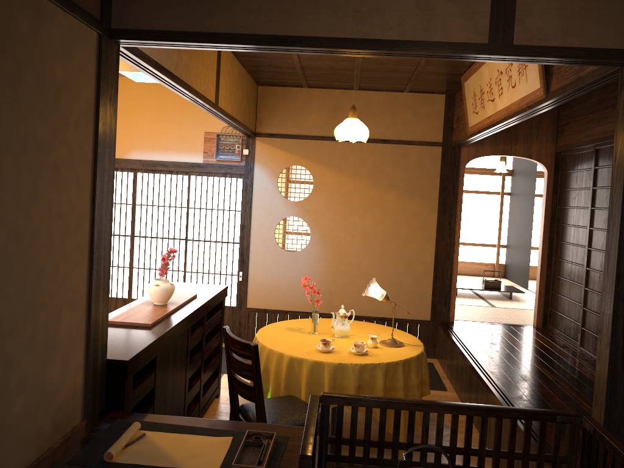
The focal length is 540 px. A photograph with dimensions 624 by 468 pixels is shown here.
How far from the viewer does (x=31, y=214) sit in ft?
6.25

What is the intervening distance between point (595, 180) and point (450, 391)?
7.98ft

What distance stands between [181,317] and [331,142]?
10.9ft

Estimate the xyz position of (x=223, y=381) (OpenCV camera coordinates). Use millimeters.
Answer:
(-839, 1541, 5113)

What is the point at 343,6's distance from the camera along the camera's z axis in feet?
7.66

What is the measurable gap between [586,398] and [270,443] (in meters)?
2.82

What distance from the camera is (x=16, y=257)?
1826 mm

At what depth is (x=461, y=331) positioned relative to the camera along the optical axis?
19.0 ft

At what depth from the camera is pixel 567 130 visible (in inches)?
229

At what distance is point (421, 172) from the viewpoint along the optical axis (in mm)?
6175

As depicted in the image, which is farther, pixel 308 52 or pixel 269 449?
pixel 308 52

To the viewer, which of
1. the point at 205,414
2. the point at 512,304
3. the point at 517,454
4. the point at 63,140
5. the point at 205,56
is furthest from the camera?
the point at 512,304

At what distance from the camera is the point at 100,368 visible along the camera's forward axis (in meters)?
2.50

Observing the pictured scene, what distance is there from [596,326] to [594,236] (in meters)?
0.83

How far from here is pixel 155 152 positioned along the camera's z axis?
20.9 ft

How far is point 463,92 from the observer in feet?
17.2

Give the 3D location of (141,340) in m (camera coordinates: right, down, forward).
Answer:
(-0.92, 0.66, 2.90)

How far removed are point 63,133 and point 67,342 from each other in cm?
84

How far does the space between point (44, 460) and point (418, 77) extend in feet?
15.1

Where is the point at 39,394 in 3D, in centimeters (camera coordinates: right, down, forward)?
(-102, 66, 202)

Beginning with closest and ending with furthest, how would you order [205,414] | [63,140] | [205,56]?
[63,140]
[205,56]
[205,414]

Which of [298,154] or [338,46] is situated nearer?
[338,46]

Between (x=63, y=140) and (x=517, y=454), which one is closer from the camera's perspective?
(x=63, y=140)
